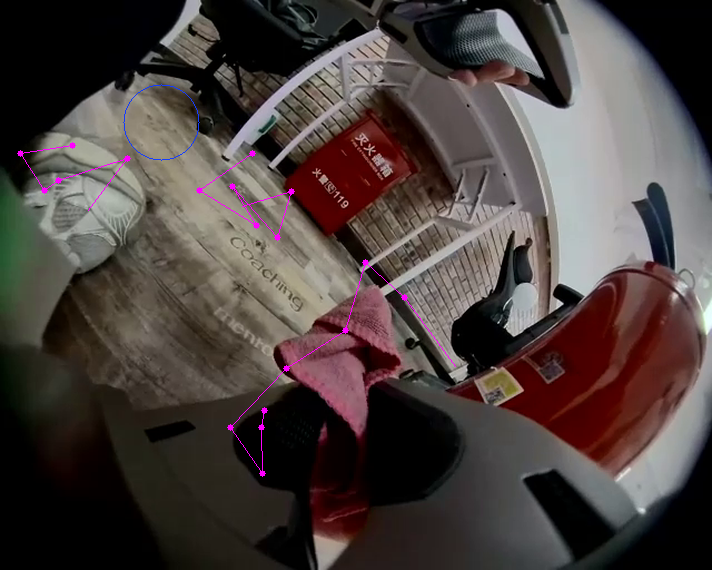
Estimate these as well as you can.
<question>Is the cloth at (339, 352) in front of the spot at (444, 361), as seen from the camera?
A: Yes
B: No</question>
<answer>A: Yes</answer>
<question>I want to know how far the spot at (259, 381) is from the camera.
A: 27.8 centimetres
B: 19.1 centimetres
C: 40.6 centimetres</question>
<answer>B: 19.1 centimetres</answer>
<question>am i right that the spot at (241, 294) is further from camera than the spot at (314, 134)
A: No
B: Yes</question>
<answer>A: No</answer>
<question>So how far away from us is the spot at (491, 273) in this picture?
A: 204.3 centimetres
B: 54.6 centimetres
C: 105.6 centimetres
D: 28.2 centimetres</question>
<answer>C: 105.6 centimetres</answer>
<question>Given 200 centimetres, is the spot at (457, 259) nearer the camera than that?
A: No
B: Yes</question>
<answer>B: Yes</answer>
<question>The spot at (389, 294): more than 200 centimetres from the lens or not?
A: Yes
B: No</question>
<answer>B: No</answer>
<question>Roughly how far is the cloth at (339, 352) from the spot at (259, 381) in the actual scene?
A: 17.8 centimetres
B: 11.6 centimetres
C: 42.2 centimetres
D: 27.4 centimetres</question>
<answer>A: 17.8 centimetres</answer>
